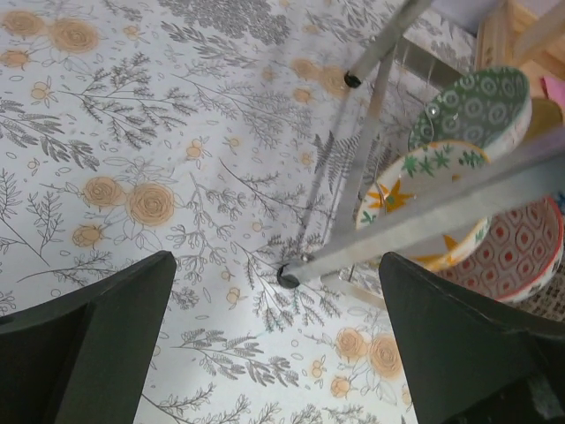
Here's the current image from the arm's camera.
What's the along-axis gap between the gripper tips and the star-patterned bowl @ (415, 189)? [centimeters] Tell me briefly.
I'd say 14.2 centimetres.

What's the along-axis gap between the gripper tips and the green bowl @ (481, 109)? [centimeters] Tell me briefly.
I'd say 23.3 centimetres.

State whether the star-patterned bowl @ (415, 189) appears left or right of the gripper. Tell me briefly.
Right!

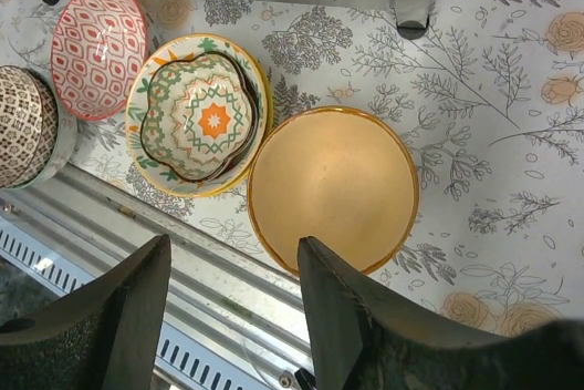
What's the along-axis gap between the gripper tips and the flowered bowl @ (199, 123)? [centimeters] Tell me briefly.
I'd say 17.8 centimetres.

What's the along-axis gap between the gripper tips and the red bowl @ (97, 34)? [centimeters] Tell me briefly.
I'd say 27.0 centimetres.

State whether the chequered bowl @ (9, 126) appears left or right of the gripper. Tell me briefly.
Left!

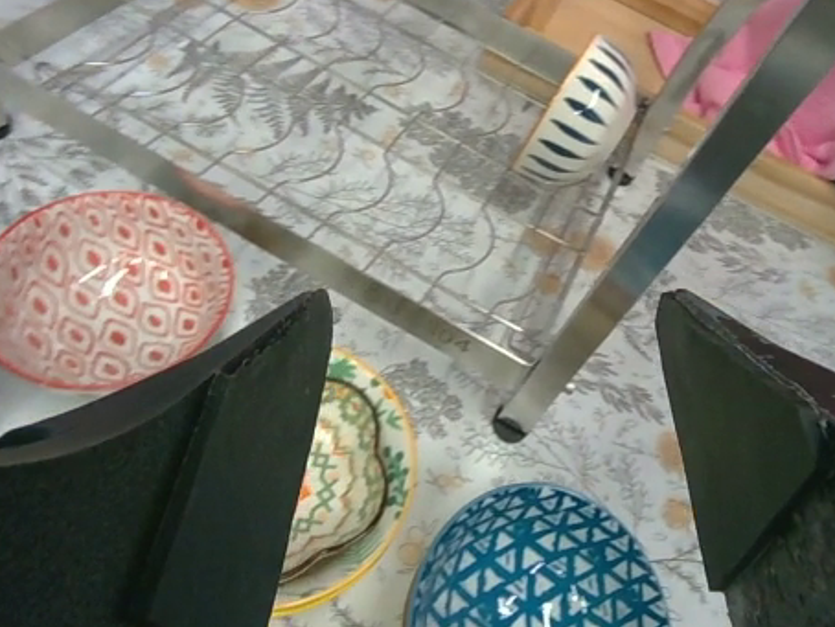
State whether the blue bowl @ (537, 580) appears left or right of the gripper. Tell me briefly.
Right!

